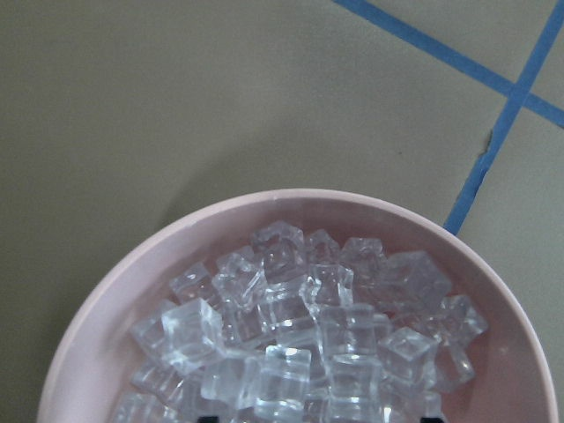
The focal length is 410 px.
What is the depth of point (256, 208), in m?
0.16
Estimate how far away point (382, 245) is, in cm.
19.6
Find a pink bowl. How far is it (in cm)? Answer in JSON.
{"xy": [97, 359], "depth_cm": 17.9}
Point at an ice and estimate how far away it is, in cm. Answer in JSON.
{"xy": [285, 374], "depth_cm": 18.8}
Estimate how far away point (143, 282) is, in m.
0.18
